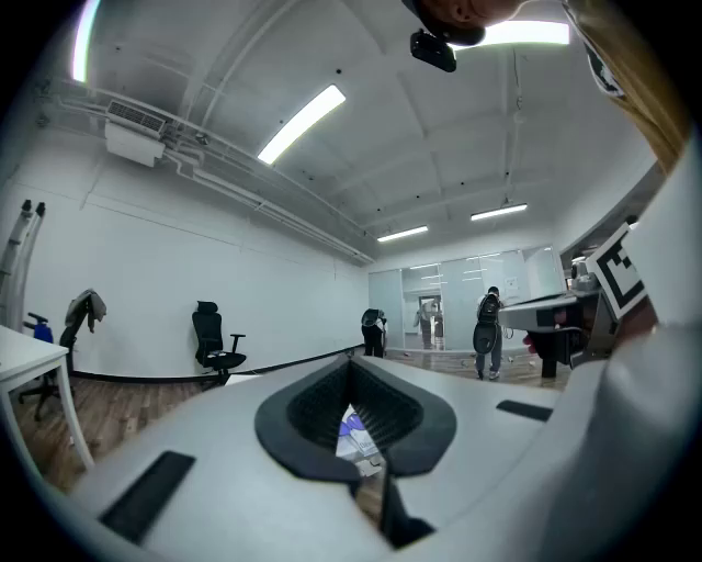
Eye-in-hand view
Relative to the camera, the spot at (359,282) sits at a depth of 523 cm.
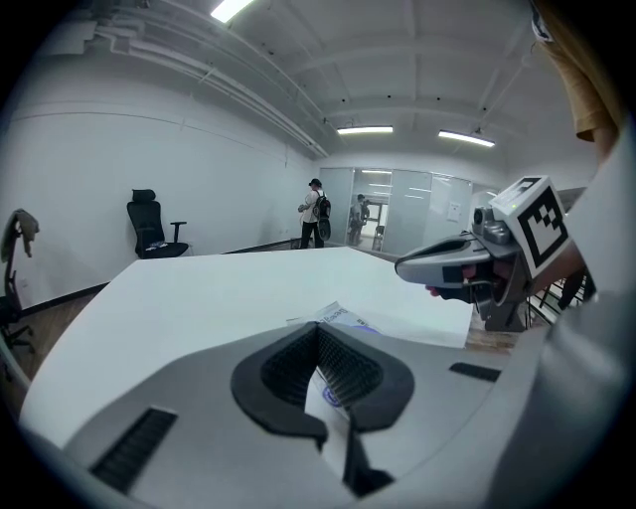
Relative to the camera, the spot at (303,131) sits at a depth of 275 cm.
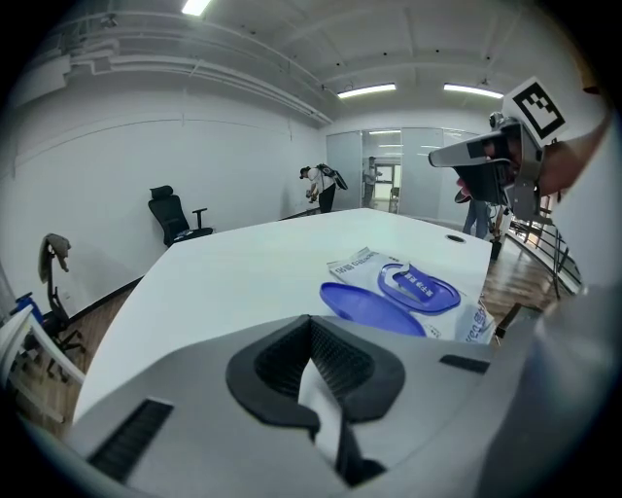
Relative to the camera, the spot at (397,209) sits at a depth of 369 cm.
